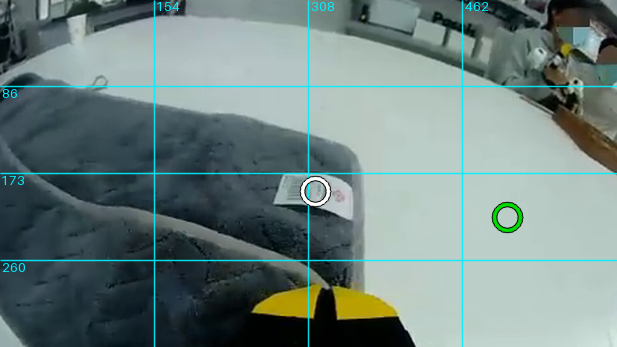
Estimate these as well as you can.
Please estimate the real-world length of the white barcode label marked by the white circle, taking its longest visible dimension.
Around 0.049 m, longest side.
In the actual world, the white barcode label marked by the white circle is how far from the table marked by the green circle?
Roughly 0.174 m.
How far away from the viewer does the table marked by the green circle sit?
Its depth is about 0.194 m.
